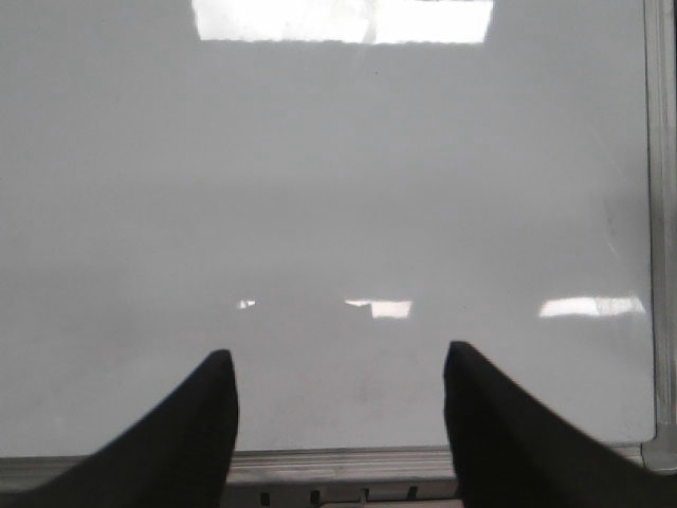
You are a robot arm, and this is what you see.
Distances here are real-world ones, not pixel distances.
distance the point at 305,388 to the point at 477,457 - 227 mm
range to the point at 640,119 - 336 mm
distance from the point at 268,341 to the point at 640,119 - 275 mm
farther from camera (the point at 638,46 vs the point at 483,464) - the point at 638,46
